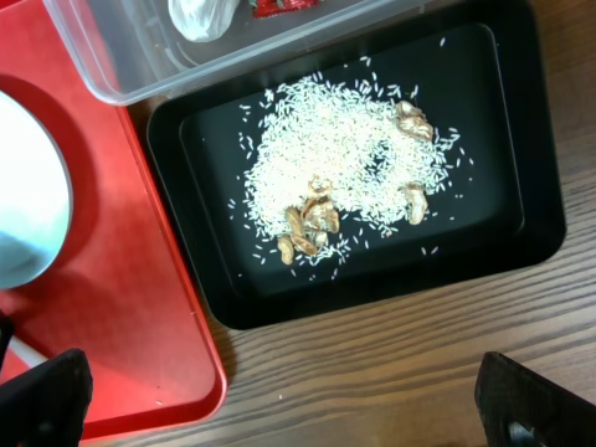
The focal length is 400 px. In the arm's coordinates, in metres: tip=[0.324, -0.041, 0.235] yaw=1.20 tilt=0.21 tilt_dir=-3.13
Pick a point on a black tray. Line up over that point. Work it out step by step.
Black tray: at (476, 73)
Going straight down, the gripper lands at: (308, 197)
Error right in the image ≈ 0.121 m
Error up in the image ≈ 0.095 m
Image right, in the arm's axes = (cos(yaw), sin(yaw)) = (cos(1.20), sin(1.20)) = (0.362, 0.932)
Image up, in the arm's axes = (-sin(yaw), cos(yaw)) = (-0.932, 0.362)
Move = error right · image right + error up · image up = 0.121 · (0.362, 0.932) + 0.095 · (-0.932, 0.362) = (-0.045, 0.147) m
New position = tip + move = (0.324, -0.041) + (-0.045, 0.147) = (0.279, 0.106) m
Distance to move = √((-0.045)² + 0.147²) = 0.154 m
Lined up before the move (within 0.02 m)? 0.154 ≥ 0.02, so no
